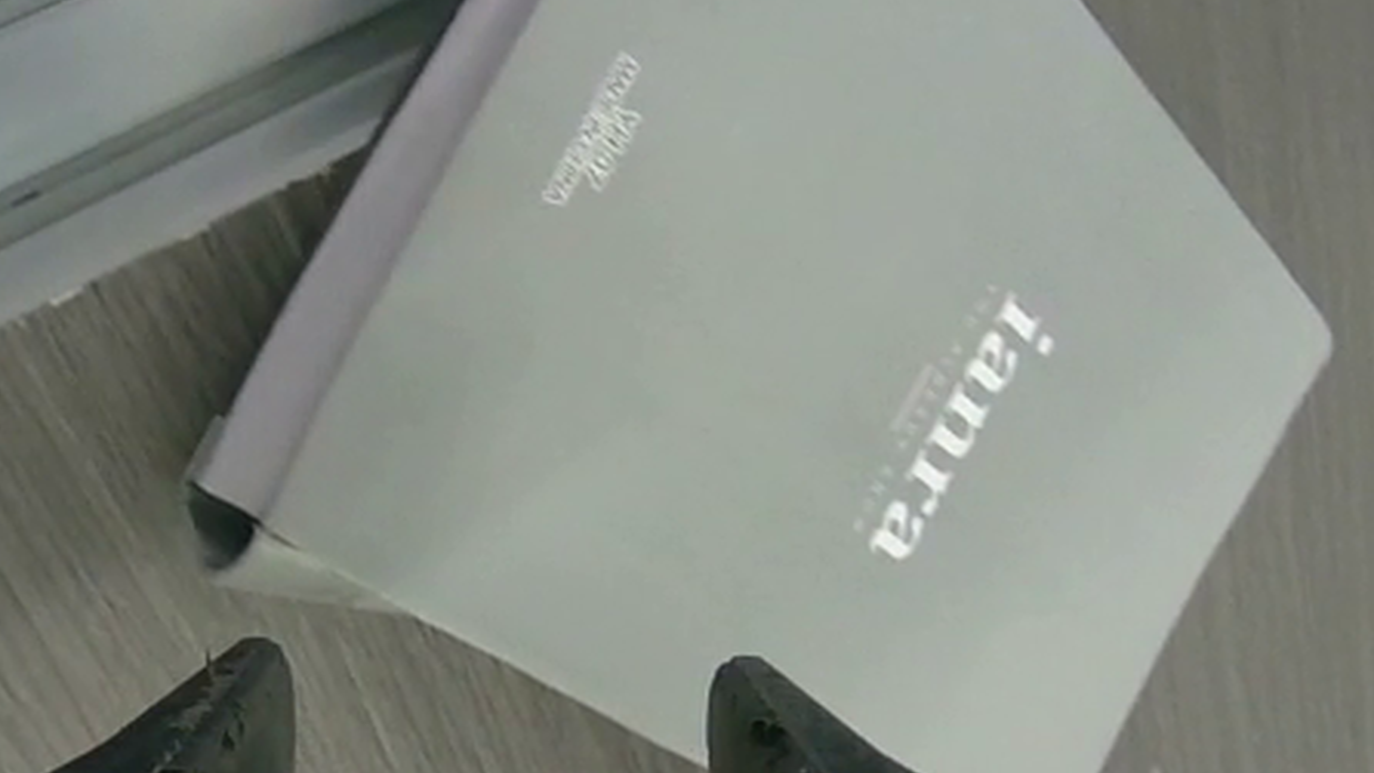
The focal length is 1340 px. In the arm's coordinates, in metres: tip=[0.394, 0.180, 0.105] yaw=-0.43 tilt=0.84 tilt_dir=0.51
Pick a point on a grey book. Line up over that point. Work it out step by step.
Grey book: at (793, 352)
Going straight down, the gripper lands at: (292, 564)
Error right in the picture ≈ 0.097 m
Error up in the picture ≈ 0.026 m
Picture right, in the arm's axes = (cos(yaw), sin(yaw)) = (cos(-0.43), sin(-0.43)) = (0.909, -0.417)
Picture up, in the arm's axes = (-sin(yaw), cos(yaw)) = (0.417, 0.909)
Move = error right · picture right + error up · picture up = 0.097 · (0.909, -0.417) + 0.026 · (0.417, 0.909) = (0.099, -0.017) m
Target = tip + move = (0.394, 0.180) + (0.099, -0.017) = (0.493, 0.163) m
Length of the move = √(0.099² + (-0.017)²) = 0.100 m
Already lined up (within 0.02 m)? 0.100 ≥ 0.02, so no
